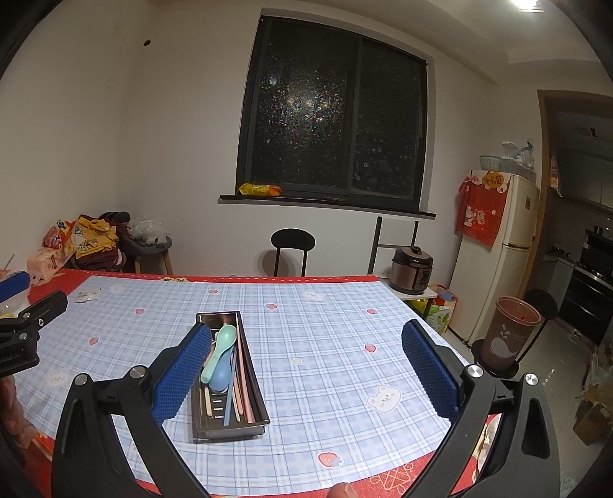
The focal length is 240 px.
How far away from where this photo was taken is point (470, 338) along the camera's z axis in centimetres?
146.7

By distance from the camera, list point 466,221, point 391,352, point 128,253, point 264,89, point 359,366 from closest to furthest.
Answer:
point 359,366 < point 391,352 < point 128,253 < point 264,89 < point 466,221

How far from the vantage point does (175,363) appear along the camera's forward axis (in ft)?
0.244

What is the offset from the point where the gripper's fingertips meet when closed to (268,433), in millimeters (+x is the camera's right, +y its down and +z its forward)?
(-53, 216, 133)

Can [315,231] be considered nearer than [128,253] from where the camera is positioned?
No

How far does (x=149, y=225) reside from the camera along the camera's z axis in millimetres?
1075

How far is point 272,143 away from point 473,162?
1681 millimetres

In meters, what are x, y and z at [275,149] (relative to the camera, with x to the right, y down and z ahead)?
(-0.193, -0.687, 1.420)

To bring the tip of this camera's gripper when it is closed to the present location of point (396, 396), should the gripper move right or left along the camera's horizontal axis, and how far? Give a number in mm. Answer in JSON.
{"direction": "right", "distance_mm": 158}

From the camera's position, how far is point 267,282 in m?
0.742

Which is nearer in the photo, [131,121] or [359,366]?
[359,366]

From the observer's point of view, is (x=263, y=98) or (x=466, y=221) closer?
(x=263, y=98)

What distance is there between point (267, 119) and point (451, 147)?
145.9 cm

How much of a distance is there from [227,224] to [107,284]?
2.926ft

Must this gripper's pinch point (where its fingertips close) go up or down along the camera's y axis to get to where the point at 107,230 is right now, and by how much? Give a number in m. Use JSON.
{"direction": "up", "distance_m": 0.159}

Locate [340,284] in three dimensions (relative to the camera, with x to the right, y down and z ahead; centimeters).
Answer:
(11.6, 9.6, 77.4)

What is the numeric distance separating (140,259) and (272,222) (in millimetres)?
849

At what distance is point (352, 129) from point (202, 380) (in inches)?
65.76

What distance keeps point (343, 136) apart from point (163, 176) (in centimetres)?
122.6

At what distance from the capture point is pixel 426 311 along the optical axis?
1555 mm

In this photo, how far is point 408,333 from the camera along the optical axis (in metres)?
0.097

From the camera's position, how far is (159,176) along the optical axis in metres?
1.197

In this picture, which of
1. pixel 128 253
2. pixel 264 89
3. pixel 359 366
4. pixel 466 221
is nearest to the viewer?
pixel 359 366

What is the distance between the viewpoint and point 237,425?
0.233 meters

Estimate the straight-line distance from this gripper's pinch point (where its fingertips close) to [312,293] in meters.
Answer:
0.575

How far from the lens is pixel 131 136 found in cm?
105.9

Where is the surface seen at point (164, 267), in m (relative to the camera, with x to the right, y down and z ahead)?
(-0.869, 0.076, 1.281)
